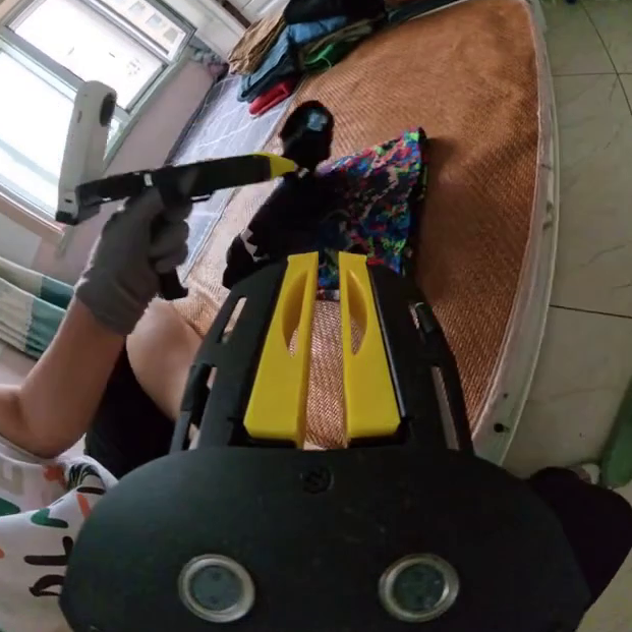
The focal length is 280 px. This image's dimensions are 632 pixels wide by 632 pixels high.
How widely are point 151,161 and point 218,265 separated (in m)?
2.17

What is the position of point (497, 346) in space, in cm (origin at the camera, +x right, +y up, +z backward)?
(17.3, -3.6, -24.4)

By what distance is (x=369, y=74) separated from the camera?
553mm

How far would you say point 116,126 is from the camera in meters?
1.92

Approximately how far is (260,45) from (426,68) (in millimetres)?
777

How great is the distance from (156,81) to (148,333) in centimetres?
291.4

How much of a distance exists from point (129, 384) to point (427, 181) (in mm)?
605

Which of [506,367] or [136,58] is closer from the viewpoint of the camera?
[506,367]

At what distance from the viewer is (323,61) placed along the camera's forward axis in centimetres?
70.3

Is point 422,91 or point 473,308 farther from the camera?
point 422,91

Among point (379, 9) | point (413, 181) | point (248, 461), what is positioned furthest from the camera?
point (379, 9)

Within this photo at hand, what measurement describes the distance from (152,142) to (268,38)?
1817mm

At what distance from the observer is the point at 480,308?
0.26m

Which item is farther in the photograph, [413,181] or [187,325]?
[187,325]

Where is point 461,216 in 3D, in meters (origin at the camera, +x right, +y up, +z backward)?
(0.174, 0.114, -0.298)

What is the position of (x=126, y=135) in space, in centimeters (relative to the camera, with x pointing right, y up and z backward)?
(-166.9, 143.0, -181.6)

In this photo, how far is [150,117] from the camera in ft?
6.16

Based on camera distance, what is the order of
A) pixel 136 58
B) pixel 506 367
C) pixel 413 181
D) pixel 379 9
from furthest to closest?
1. pixel 136 58
2. pixel 379 9
3. pixel 413 181
4. pixel 506 367

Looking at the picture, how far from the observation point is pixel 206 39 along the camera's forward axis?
5.224 feet

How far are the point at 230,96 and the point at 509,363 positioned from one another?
2.25 m

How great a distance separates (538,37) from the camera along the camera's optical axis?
26.0cm

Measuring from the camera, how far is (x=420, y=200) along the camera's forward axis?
334 mm

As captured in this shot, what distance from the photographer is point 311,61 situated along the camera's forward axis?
71.4 cm
